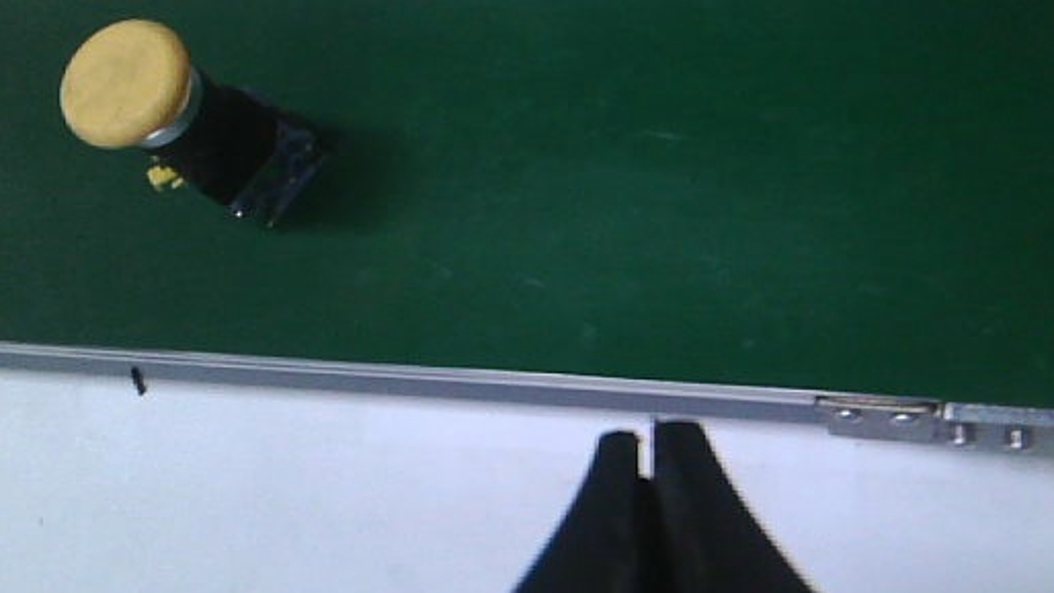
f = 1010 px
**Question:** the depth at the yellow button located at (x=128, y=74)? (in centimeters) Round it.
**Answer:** About 28 cm.

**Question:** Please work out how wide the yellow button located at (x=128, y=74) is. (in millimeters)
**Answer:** Roughly 39 mm.

